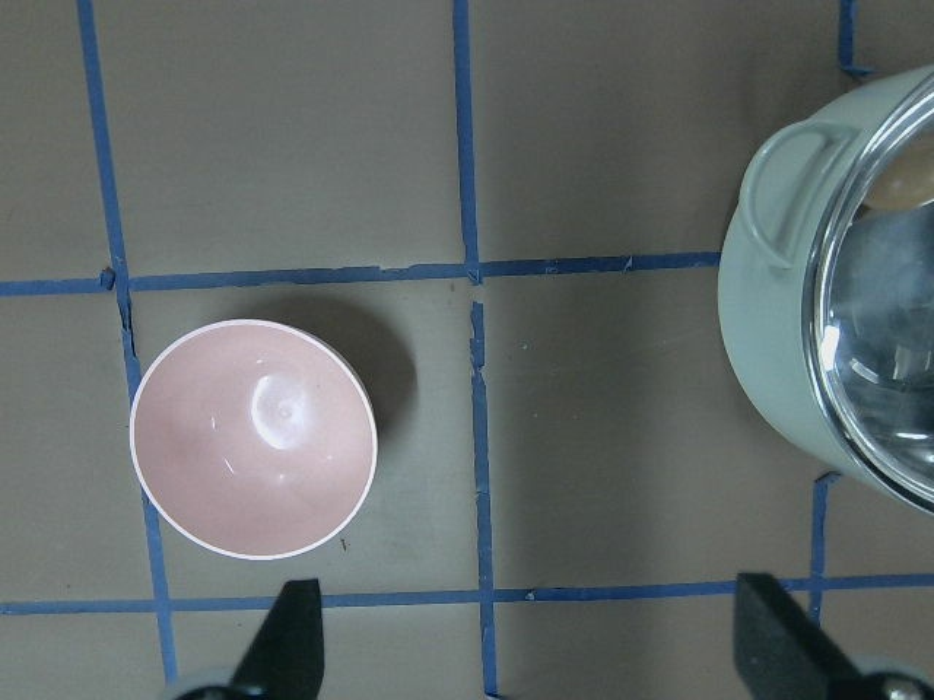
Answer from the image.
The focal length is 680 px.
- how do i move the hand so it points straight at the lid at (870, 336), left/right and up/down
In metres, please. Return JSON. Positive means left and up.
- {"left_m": -0.229, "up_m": 0.039}
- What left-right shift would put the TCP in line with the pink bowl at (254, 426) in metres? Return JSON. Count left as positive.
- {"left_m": 0.162}
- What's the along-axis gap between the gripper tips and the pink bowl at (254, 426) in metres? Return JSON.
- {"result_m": 0.298}
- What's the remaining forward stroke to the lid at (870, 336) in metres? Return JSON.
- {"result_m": 0.259}
